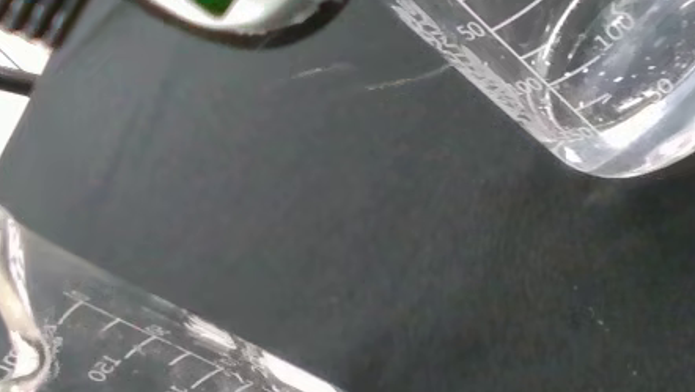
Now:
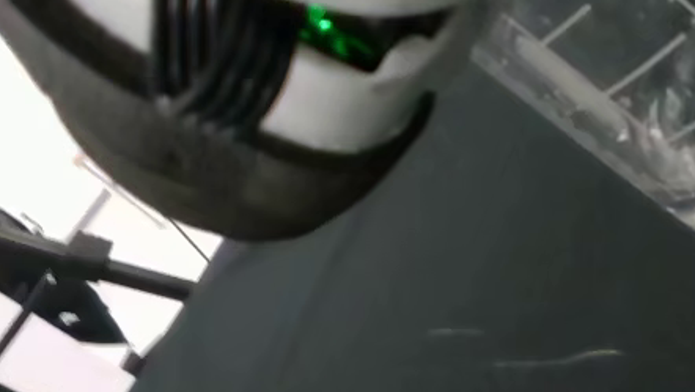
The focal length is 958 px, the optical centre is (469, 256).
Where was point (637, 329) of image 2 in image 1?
hidden
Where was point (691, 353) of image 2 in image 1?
hidden
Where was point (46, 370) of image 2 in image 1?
out of view
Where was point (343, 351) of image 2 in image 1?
[213, 106]
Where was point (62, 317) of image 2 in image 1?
out of view
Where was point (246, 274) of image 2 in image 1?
[98, 57]
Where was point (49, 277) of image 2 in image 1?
out of view
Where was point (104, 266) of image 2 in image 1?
out of view
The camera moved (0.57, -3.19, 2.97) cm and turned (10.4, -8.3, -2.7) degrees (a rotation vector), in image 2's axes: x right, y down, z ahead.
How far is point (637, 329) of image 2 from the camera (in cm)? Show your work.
Same point in image 1: hidden, so can't triangulate
Depth by eye ≈ 26.1 cm
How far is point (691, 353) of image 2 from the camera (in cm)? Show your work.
Same point in image 1: hidden, so can't triangulate
Depth by eye ≈ 23.7 cm
